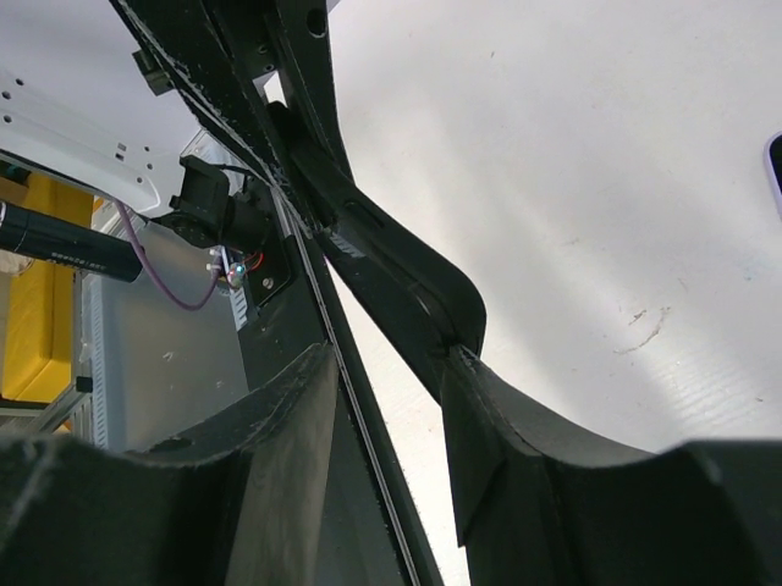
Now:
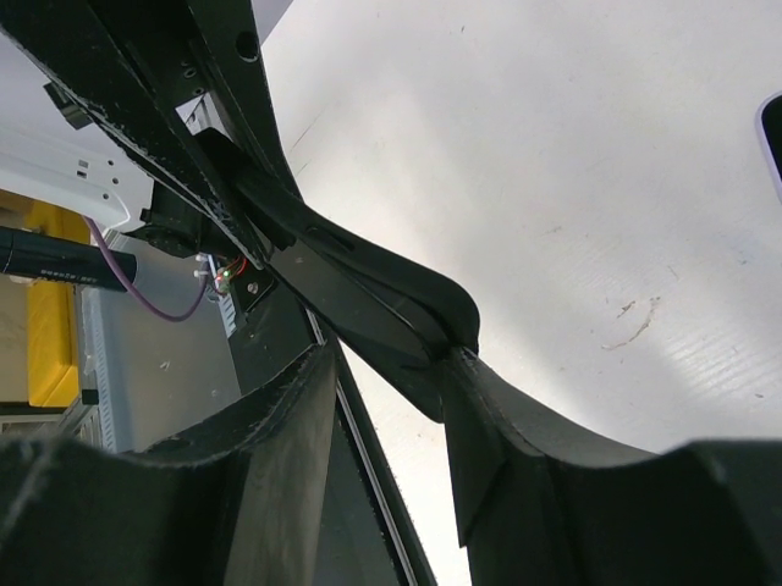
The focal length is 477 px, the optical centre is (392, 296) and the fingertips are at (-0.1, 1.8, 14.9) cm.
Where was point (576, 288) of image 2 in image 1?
[591, 296]
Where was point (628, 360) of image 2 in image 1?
[638, 364]
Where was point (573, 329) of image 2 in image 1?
[587, 333]
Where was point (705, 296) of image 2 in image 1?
[712, 307]
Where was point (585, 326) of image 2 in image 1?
[599, 331]
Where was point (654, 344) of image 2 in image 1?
[663, 350]
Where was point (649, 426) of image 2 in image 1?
[653, 426]
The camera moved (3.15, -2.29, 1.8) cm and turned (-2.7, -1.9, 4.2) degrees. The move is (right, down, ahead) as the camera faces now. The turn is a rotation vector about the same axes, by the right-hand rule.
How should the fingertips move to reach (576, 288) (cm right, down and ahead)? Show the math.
Same point in image 1: (591, 296)
Lens distortion: small
With the camera's turn undone = (591, 296) rotated by (2.7, 1.9, -4.2) degrees = (609, 258)
Parallax in x = 609 - 576 = 33 px
Pixels from centre = 609 - 392 = 217 px
Depth = (focal length * move right - pixels from centre * move ahead) / parallax = (477 * 3.15 - 217 * 1.8) / 33 = (1502.55 - 390.6) / 33 = 1111.95 / 33 = 33.7 cm
Right of the camera = (x - centre x) * depth / focal length = (576 - 392) * 33.7 / 477 = 13.0 cm
Down from the camera = (y - centre y) * depth / focal length = (288 - 296) * 33.7 / 477 = -0.6 cm
Offset = (right, down, depth) - fingertips = (13.0, -0.6, 33.7) - (-0.1, 1.8, 14.9) = (13.1, -2.4, 18.8) cm
Between the fingers? no
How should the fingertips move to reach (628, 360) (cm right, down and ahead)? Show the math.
Same point in image 1: (638, 364)
Lens distortion: small
With the camera's turn undone = (638, 364) rotated by (2.7, 1.9, -4.2) degrees = (661, 323)
Parallax in y = 323 - 360 = -37 px
Pixels from centre = 323 - 296 = 27 px
Depth = (focal length * move down - pixels from centre * move ahead) / parallax = (477 * (-2.29) - 27 * 1.8) / (-37) = (-1092.33 - 48.6) / (-37) = -1140.93 / (-37) = 30.8 cm
Right of the camera ≈ 15.4 cm
Down from the camera ≈ 4.2 cm
Offset = (right, down, depth) - fingertips = (15.4, 4.2, 30.8) - (-0.1, 1.8, 14.9) = (15.5, 2.4, 15.9) cm
Between the fingers? no
